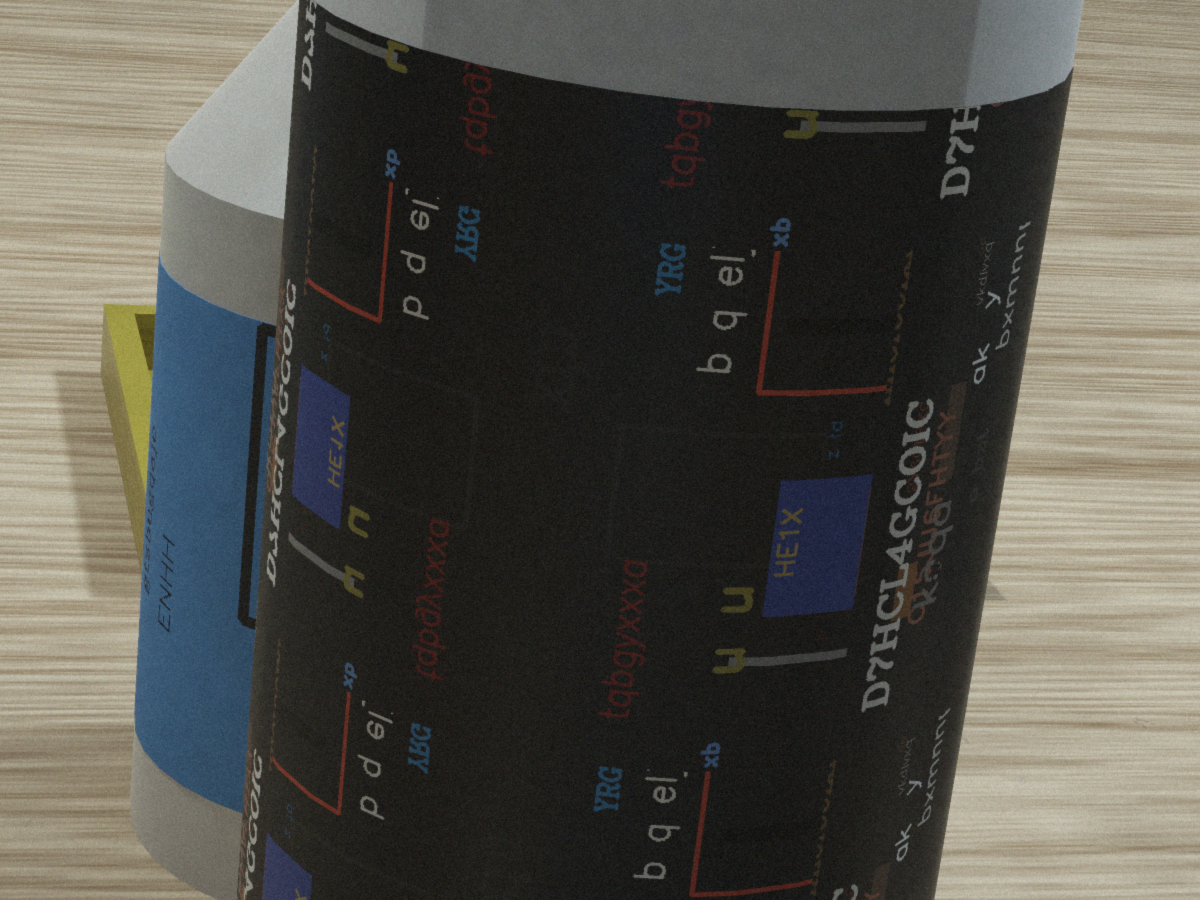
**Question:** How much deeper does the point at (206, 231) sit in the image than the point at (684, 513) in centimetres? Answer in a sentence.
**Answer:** The difference in camera distance, the point at (206, 231) minus the point at (684, 513), is 12.0 centimeters.

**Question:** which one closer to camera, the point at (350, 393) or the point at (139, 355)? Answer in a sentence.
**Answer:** Between the point at (350, 393) and the point at (139, 355), the one closer to the camera is the point at (350, 393).

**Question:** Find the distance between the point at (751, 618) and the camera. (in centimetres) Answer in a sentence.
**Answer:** The distance between the lens and the point at (751, 618) is 25.9 centimeters.

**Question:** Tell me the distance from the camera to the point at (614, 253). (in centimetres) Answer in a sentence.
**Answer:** The distance between the lens and the point at (614, 253) is 24.5 centimeters.

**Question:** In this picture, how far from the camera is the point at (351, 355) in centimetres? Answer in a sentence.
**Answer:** In camera coordinates, the point at (351, 355) has a depth of 26.2 centimeters.

